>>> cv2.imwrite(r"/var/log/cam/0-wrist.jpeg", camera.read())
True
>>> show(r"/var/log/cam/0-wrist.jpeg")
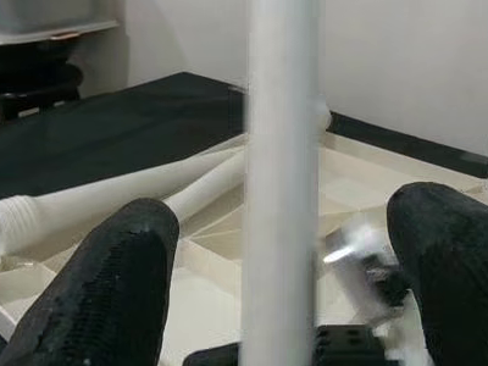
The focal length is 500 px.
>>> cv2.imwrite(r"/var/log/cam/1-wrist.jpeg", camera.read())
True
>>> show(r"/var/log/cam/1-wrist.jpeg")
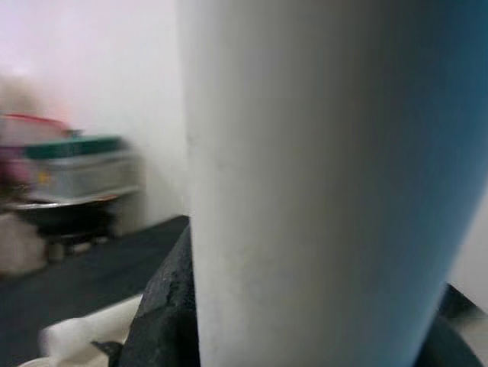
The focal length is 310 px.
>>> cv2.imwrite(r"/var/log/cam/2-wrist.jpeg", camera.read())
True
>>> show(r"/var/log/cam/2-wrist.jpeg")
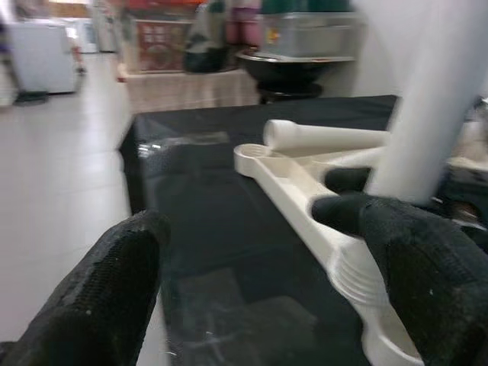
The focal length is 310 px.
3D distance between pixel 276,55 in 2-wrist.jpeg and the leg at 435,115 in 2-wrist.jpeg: 96.5 cm
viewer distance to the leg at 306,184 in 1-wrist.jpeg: 5.0 cm
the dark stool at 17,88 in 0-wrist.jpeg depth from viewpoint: 99.2 cm
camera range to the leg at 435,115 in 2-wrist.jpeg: 16.4 cm
